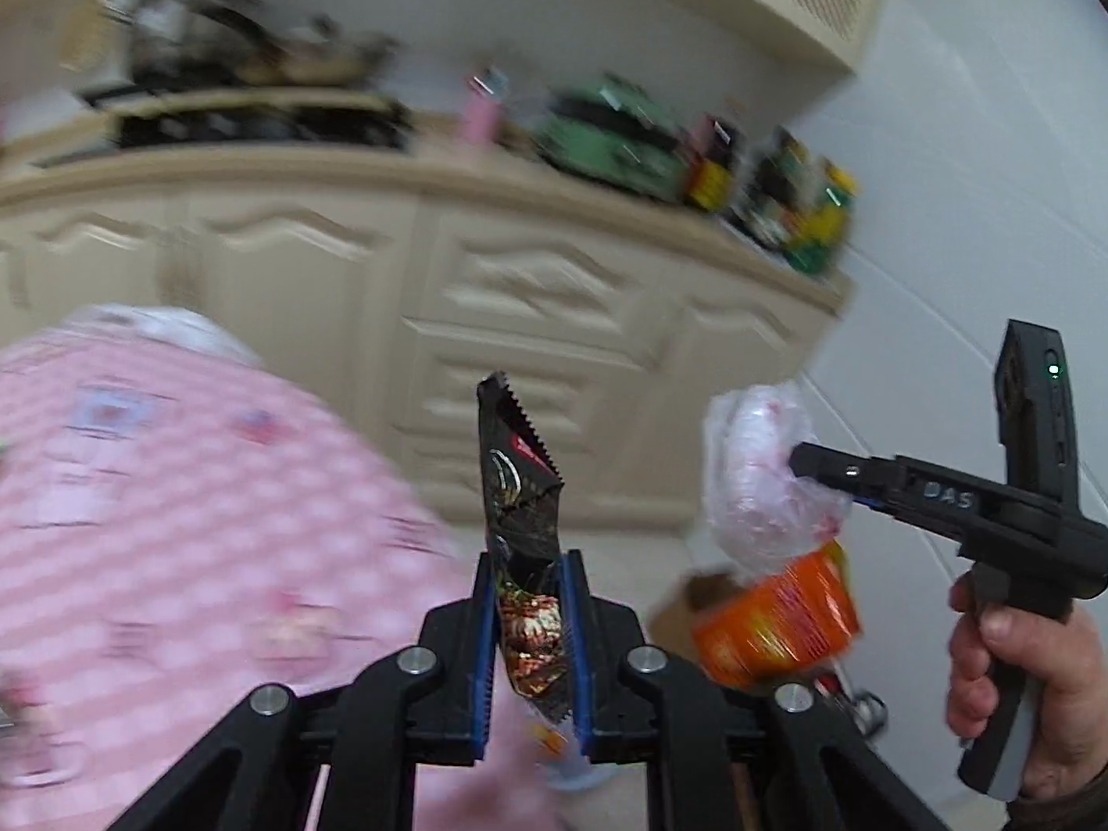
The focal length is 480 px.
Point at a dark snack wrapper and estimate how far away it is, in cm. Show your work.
Location: (523, 485)
Edge pixels: (488, 550), (560, 545)
Apparent size = sqrt((560 - 488)^2 + (550 - 545)^2) = 72 px
Actual size: about 1.8 cm
Distance from the camera = focal length * actual size / apparent size = 480 * 1.8 / 72 = 12.0 cm
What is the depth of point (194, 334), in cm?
38.1
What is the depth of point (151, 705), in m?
0.13
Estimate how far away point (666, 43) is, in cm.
85.0
